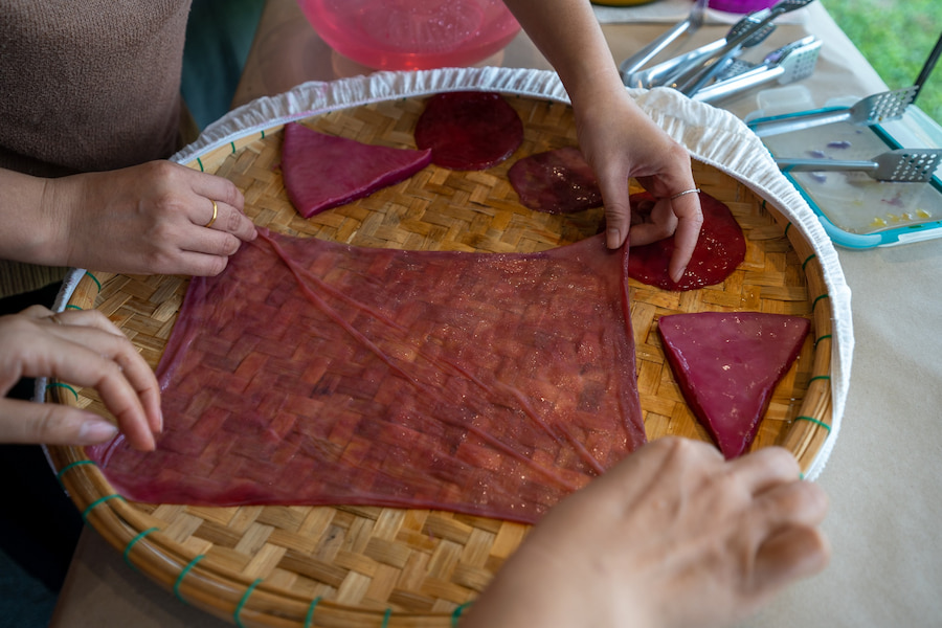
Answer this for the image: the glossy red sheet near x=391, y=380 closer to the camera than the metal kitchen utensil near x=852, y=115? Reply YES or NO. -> YES
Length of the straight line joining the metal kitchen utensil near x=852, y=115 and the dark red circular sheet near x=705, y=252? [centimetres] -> 28.0 centimetres
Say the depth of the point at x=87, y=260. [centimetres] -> 68.3 centimetres
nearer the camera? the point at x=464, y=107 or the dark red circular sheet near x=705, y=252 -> The dark red circular sheet near x=705, y=252
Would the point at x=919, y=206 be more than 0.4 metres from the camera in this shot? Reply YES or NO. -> YES
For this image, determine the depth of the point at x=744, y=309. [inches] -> 27.9 inches
